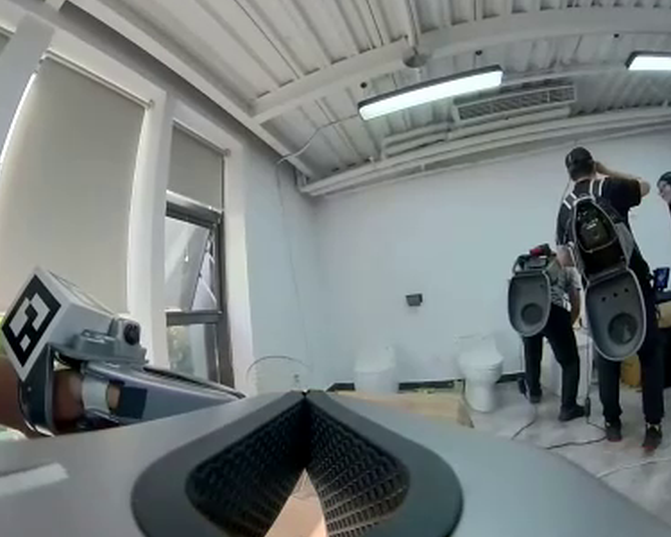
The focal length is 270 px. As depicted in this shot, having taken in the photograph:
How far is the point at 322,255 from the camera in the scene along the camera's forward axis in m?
3.386

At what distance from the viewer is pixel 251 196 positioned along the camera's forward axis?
7.330 ft

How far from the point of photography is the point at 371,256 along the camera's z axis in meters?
3.189

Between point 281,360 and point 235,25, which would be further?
point 281,360

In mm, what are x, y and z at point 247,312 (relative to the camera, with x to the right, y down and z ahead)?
(-670, 339, 1999)

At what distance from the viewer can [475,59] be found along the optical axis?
180.8 cm

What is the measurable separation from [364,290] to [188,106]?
8.287 ft

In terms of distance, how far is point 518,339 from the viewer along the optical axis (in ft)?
8.322

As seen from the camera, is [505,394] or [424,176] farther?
[424,176]

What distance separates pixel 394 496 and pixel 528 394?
8.767 ft

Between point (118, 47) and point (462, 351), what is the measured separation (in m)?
3.504

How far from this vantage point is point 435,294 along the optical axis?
289.8cm

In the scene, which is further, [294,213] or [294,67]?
[294,213]

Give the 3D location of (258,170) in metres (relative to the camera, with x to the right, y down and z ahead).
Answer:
(-0.713, -0.921, 2.397)

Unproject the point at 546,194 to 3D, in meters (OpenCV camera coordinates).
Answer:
(2.321, -0.800, 2.550)

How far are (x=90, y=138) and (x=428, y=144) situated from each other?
2.930m

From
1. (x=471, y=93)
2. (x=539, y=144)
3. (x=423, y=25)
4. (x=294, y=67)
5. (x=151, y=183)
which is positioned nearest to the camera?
(x=151, y=183)

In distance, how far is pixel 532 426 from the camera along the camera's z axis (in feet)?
5.077

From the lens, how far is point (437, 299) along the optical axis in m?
2.890

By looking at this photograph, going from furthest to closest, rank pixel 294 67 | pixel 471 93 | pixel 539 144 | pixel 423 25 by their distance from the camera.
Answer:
1. pixel 539 144
2. pixel 471 93
3. pixel 294 67
4. pixel 423 25

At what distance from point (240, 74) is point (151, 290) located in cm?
175.2

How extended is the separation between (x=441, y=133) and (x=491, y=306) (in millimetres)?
1890

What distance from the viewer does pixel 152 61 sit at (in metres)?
1.313
